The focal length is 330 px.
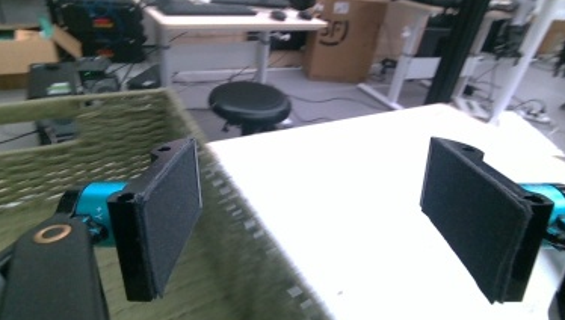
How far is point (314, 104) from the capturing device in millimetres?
2306

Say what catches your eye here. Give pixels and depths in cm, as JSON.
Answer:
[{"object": "basket", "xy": [53, 162], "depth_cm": 33.0}]

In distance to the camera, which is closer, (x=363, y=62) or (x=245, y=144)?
(x=245, y=144)

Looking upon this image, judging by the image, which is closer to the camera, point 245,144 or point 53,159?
point 53,159

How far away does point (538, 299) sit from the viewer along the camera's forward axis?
33.1cm

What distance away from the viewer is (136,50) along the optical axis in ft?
8.280

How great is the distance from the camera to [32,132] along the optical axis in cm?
158.9

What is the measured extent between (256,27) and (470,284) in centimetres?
130.3

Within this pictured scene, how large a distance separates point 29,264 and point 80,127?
319 mm

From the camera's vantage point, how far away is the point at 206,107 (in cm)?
210.7

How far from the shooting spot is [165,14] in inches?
52.62

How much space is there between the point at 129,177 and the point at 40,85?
4.141 feet

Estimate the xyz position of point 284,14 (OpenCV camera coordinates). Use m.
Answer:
(0.011, -0.694, 1.546)

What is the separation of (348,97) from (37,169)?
7.731ft

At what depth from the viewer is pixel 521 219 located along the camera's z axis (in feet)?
0.223

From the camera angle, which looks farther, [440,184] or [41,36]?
[41,36]

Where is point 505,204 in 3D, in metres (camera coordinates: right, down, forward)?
(0.049, 0.010, 0.072)

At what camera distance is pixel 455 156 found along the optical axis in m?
0.091
